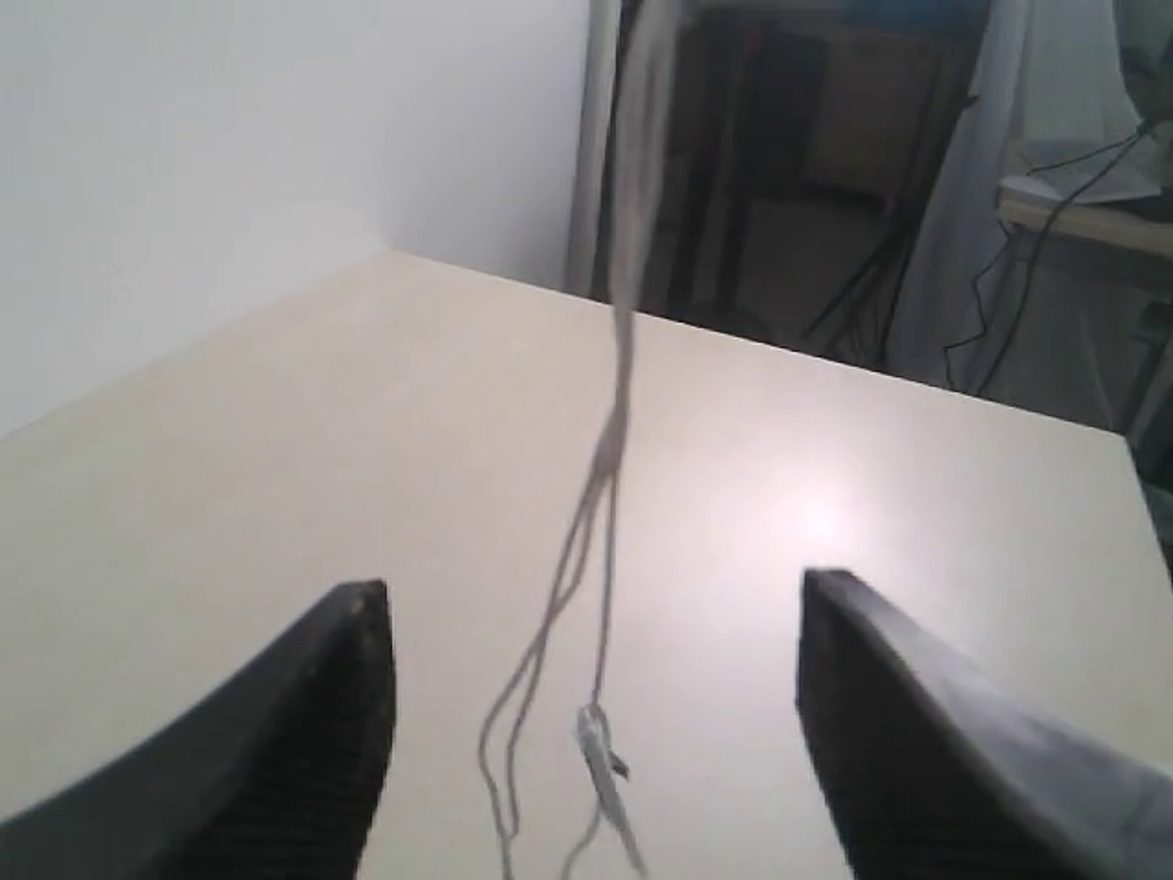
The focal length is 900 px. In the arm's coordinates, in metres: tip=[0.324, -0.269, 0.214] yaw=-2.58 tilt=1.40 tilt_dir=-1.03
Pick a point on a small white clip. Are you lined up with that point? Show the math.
Small white clip: at (605, 765)
Going straight down, the gripper lands: below the image
Error right in the image ≈ 0.051 m
Error up in the image ≈ 0.186 m
Image right, in the arm's axes = (cos(yaw), sin(yaw)) = (cos(-2.58), sin(-2.58)) = (-0.846, -0.533)
Image up, in the arm's axes = (-sin(yaw), cos(yaw)) = (0.533, -0.846)
Move = error right · image right + error up · image up = 0.051 · (-0.846, -0.533) + 0.186 · (0.533, -0.846) = (0.056, -0.185) m
New position = tip + move = (0.324, -0.269) + (0.056, -0.185) = (0.380, -0.454) m
Length of the move = √(0.056² + (-0.185)²) = 0.193 m
Lined up (within 0.02 m)? 0.193 ≥ 0.02, so no
